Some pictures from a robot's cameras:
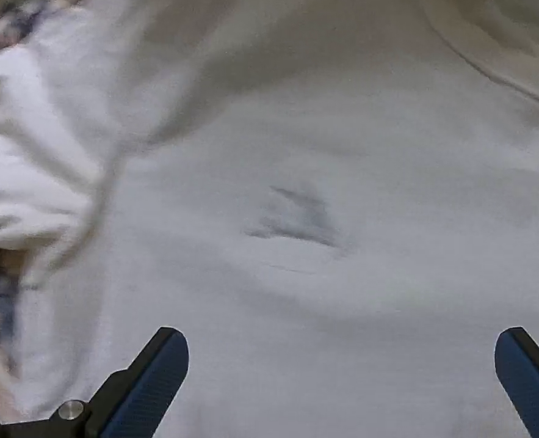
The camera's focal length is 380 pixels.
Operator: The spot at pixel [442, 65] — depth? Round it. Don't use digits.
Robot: Seventeen centimetres
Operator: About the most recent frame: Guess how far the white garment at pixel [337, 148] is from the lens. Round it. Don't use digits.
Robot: Sixteen centimetres
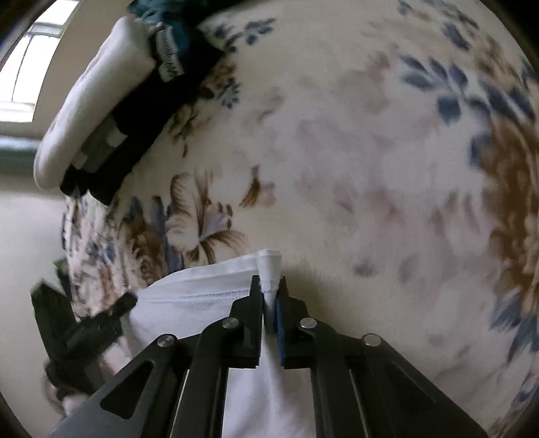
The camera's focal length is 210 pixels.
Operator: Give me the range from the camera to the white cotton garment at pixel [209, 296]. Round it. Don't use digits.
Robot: Fifteen centimetres
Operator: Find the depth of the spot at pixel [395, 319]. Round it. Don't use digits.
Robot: Eleven centimetres
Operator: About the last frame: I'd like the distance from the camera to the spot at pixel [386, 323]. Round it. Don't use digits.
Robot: Eleven centimetres
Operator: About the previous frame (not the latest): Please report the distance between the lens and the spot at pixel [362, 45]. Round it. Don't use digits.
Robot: Seventeen centimetres
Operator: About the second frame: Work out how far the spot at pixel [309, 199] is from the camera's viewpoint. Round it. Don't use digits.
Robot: Fourteen centimetres
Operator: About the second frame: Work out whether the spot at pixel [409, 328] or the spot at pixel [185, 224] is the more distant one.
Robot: The spot at pixel [185, 224]
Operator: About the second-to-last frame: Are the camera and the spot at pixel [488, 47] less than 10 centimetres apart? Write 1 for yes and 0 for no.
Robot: 0
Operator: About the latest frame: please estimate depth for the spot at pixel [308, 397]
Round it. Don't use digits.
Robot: Twelve centimetres
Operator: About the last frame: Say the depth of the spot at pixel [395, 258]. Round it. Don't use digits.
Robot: Eleven centimetres
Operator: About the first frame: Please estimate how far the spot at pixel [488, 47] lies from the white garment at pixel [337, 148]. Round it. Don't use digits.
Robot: Ten centimetres
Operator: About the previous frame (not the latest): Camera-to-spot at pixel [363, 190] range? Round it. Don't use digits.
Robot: Sixteen centimetres
